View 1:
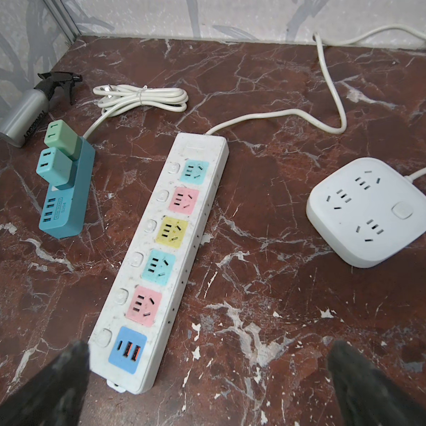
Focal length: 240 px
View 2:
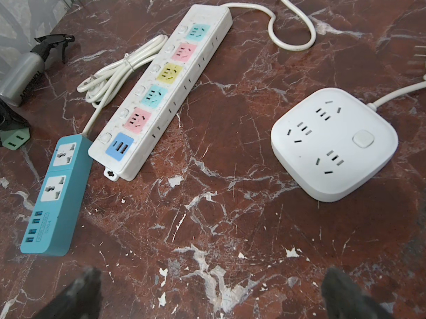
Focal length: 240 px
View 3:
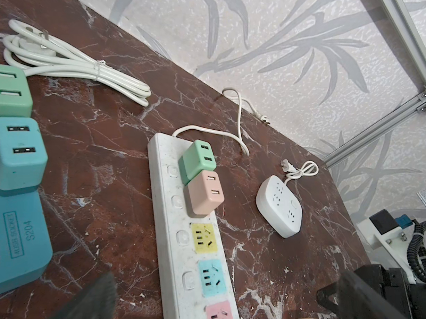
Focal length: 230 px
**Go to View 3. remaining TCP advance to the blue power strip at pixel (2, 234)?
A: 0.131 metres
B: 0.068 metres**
B

